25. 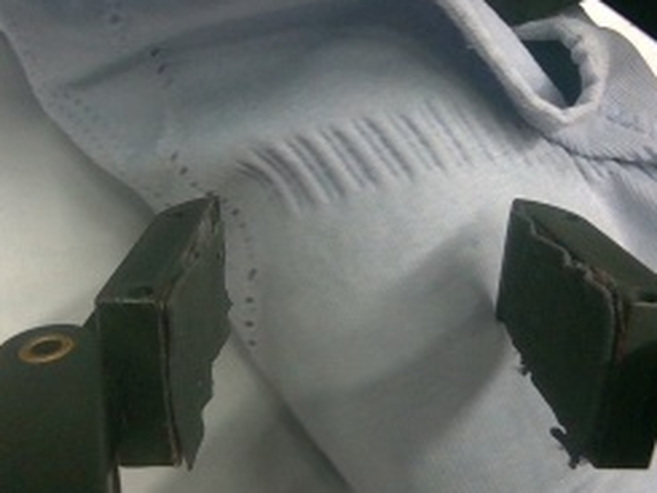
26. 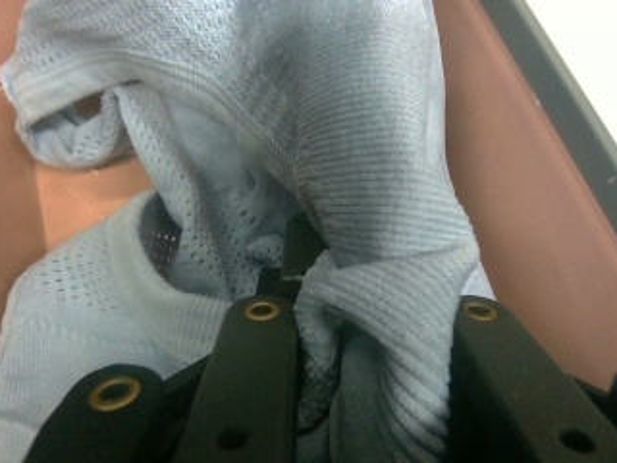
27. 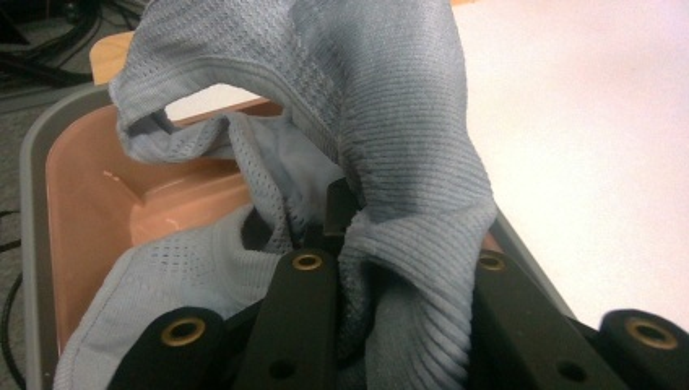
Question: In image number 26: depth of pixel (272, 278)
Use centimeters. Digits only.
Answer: 9.4

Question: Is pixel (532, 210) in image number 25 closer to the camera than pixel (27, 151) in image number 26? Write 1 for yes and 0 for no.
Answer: 1

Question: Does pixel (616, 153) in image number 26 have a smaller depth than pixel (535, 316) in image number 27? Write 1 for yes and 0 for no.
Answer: 0

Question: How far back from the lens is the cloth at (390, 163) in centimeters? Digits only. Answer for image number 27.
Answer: 7.7

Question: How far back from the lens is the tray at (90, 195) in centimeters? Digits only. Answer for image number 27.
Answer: 19.9

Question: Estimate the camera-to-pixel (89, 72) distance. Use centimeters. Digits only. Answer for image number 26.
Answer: 12.7

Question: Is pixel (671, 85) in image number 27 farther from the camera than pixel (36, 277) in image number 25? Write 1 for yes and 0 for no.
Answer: 1

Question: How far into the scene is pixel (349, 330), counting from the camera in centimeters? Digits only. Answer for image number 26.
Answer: 7.5

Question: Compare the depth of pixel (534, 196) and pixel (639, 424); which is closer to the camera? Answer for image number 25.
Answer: pixel (639, 424)

